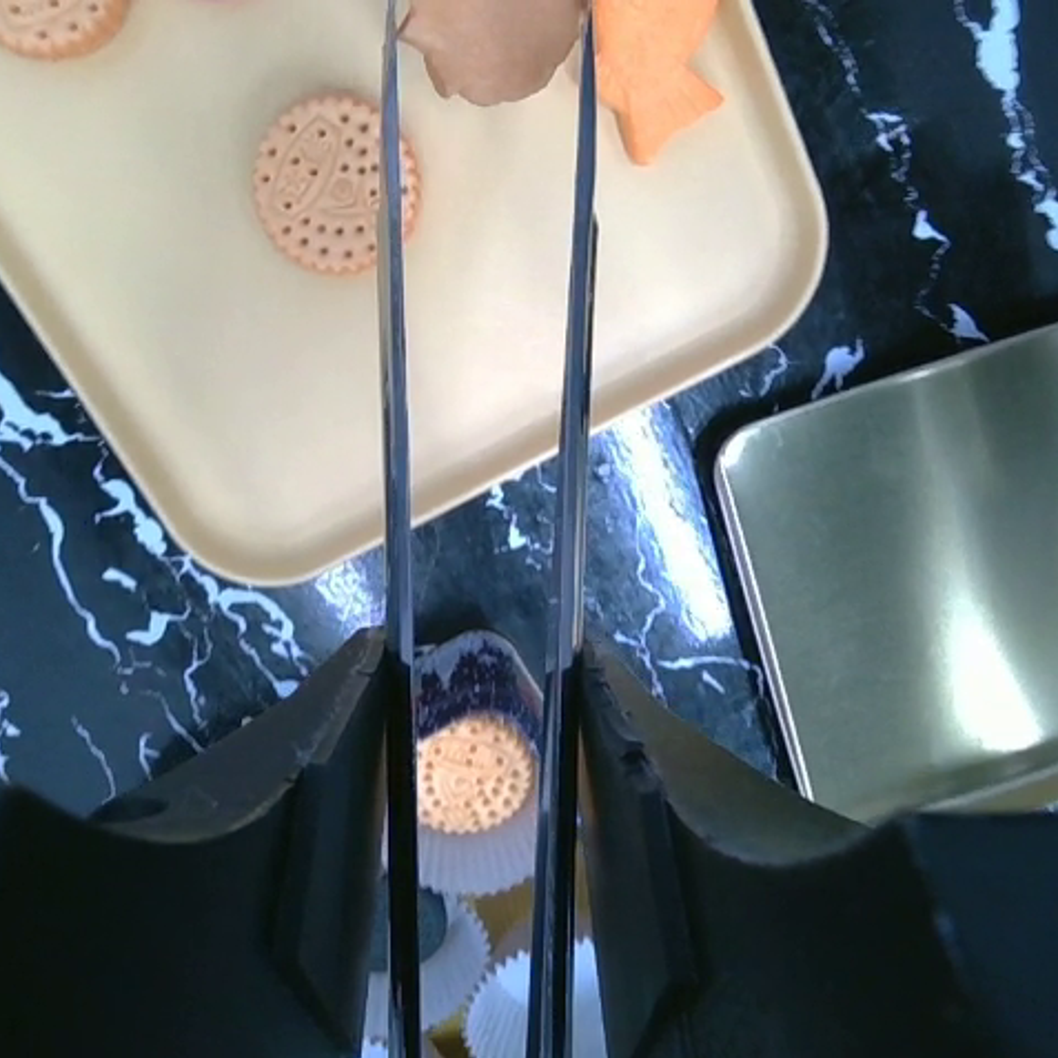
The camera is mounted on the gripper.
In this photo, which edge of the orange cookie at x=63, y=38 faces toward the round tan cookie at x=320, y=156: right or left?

Right

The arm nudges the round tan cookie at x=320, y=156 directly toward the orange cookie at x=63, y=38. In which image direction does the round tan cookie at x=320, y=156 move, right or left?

Left

